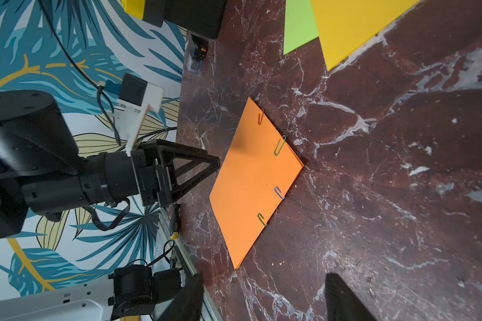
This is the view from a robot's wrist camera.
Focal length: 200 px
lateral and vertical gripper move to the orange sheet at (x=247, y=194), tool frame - Left by 1.0 inches; down by 3.3 inches
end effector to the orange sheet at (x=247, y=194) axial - 7.9 inches
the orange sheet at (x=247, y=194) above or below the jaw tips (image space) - Above
